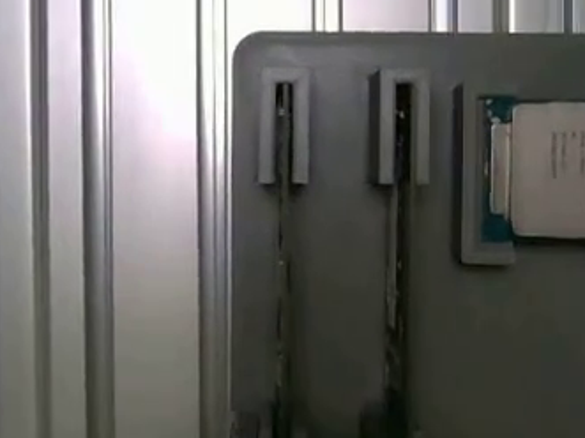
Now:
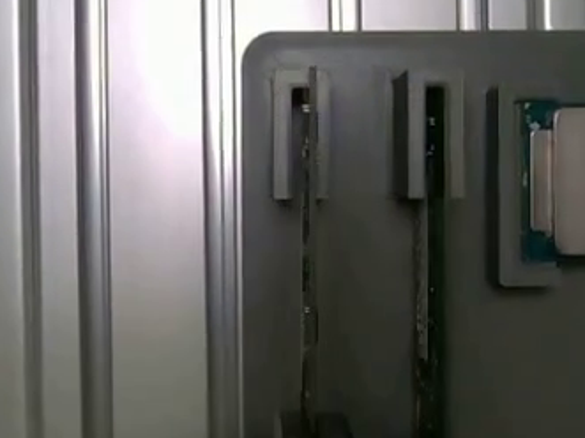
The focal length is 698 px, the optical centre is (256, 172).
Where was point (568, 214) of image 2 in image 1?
[523, 200]
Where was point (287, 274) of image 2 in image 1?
[271, 251]
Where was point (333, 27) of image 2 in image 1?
[316, 27]
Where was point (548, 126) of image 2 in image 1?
[508, 120]
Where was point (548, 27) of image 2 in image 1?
[512, 27]
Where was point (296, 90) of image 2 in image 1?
[279, 86]
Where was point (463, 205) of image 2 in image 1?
[429, 190]
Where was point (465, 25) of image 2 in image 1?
[436, 25]
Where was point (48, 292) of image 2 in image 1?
[56, 265]
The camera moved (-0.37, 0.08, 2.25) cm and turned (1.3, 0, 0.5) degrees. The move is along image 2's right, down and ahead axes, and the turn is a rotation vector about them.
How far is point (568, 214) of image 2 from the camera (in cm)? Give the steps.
In image 1: (523, 200)
Lens distortion: small
Without the rotation = (523, 200) rotated by (-1.3, 0, -0.5) degrees = (524, 214)
Parallax in x = 524 - 568 = -44 px
Pixels from centre = 524 - 256 = 268 px
Depth = (focal length * move right - pixels from centre * move ahead) / parallax = (698 * (-0.37) - 268 * 2.25) / (-44) = (-258.26 - 603) / (-44) = -861.26 / (-44) = 19.6 cm
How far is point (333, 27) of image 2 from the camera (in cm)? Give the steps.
In image 1: (316, 27)
Lens distortion: small
Without the rotation = (316, 27) rotated by (-1.3, 0, -0.5) degrees = (315, 43)
Parallax in x = 315 - 333 = -18 px
Pixels from centre = 315 - 256 = 59 px
Depth = (focal length * move right - pixels from centre * move ahead) / parallax = (698 * (-0.37) - 59 * 2.25) / (-18) = (-258.26 - 132.75) / (-18) = -391.01 / (-18) = 21.7 cm
